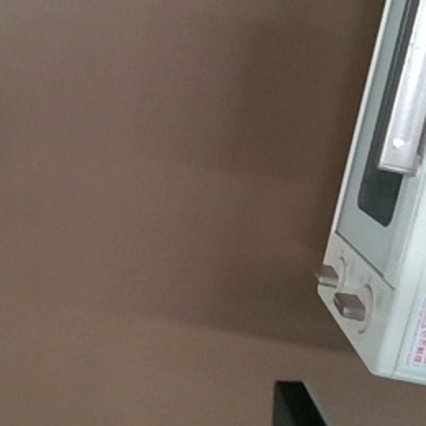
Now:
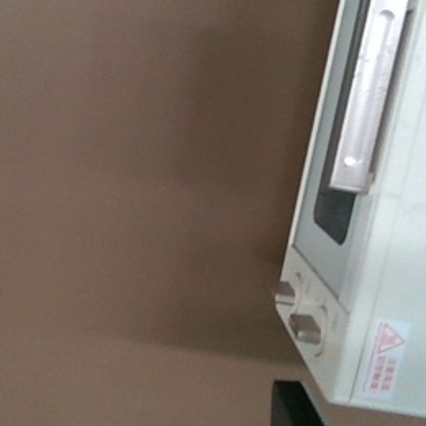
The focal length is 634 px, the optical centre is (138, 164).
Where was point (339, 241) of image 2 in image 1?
[385, 223]
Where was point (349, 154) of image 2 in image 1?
[398, 137]
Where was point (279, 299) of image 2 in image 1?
[322, 281]
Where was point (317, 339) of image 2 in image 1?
[361, 316]
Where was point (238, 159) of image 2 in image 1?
[283, 149]
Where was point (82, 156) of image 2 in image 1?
[134, 142]
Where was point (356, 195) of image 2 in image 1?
[403, 177]
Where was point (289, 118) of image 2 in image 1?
[334, 110]
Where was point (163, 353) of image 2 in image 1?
[205, 335]
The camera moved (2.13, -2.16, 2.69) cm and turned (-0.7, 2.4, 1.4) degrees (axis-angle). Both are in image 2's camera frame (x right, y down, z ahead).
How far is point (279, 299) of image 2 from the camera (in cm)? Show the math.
Same point in image 1: (322, 281)
Lens distortion: small
Corrected for the turn = (322, 281) rotated by (0.7, -2.4, -1.4) degrees = (296, 268)
Parallax in y = 268 - 299 = -31 px
Pixels from centre = 268 - 164 = 104 px
Depth = (focal length * move down - pixels from centre * move ahead) / parallax = (634 * (-2.16) - 104 * 2.69) / (-31) = (-1369.44 - 279.76) / (-31) = -1649.2 / (-31) = 53.2 cm
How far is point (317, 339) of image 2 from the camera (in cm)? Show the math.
Same point in image 1: (361, 316)
Lens distortion: small
Corrected for the turn = (361, 316) rotated by (0.7, -2.4, -1.4) degrees = (334, 301)
Parallax in y = 301 - 339 = -38 px
Pixels from centre = 301 - 164 = 137 px
Depth = (focal length * move down - pixels from centre * move ahead) / parallax = (634 * (-2.16) - 137 * 2.69) / (-38) = (-1369.44 - 368.53) / (-38) = -1737.97 / (-38) = 45.7 cm
